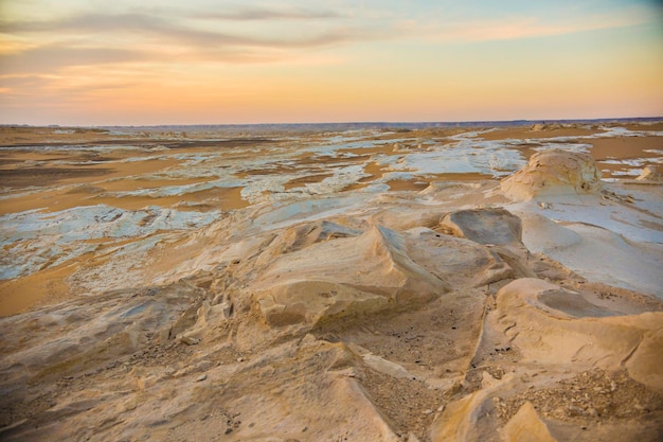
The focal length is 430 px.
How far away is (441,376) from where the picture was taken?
139 inches

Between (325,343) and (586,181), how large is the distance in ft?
37.1

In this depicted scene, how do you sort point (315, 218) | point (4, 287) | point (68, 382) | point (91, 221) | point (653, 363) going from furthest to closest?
point (91, 221) > point (315, 218) > point (4, 287) > point (68, 382) > point (653, 363)

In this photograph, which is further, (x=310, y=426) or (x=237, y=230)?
(x=237, y=230)

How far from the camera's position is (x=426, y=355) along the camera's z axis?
155 inches

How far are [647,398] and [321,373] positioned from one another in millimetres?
2189

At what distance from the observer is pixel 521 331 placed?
403 cm

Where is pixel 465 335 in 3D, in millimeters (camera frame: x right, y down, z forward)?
(1331, 1136, 4227)

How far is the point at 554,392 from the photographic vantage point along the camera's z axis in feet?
9.33

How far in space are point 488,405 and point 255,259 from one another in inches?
174

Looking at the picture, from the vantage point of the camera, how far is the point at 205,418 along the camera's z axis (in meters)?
3.10

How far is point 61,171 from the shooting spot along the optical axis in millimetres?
24297

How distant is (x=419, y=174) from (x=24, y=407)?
1779 centimetres

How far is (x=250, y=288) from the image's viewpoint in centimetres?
516

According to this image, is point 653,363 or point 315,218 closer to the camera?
point 653,363

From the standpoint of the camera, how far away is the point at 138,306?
5.43 meters

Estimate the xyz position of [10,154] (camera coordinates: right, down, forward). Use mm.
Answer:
(-25616, -5317, 33906)

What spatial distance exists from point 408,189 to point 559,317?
508 inches

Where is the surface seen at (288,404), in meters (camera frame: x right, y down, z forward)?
(-0.32, 1.36, 3.15)

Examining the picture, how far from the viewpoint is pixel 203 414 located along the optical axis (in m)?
3.13

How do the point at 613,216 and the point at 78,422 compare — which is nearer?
the point at 78,422

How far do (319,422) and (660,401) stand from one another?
2097mm

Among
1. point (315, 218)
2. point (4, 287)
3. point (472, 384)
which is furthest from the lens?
point (315, 218)
